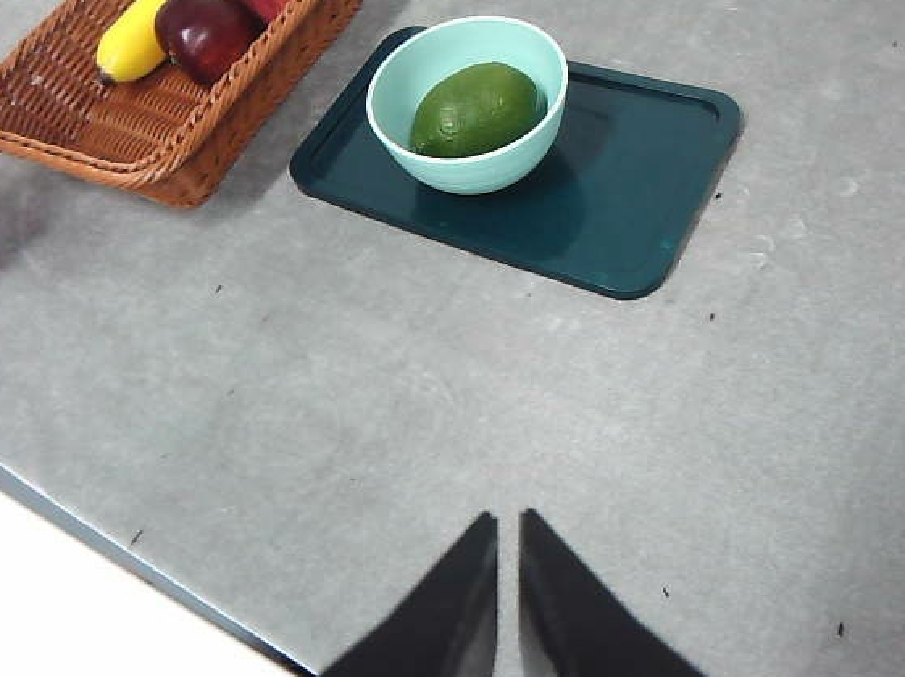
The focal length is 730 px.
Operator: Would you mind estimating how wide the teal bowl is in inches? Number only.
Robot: 4.5
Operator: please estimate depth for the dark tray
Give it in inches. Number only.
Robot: 17.8
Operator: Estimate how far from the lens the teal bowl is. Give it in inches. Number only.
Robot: 16.3
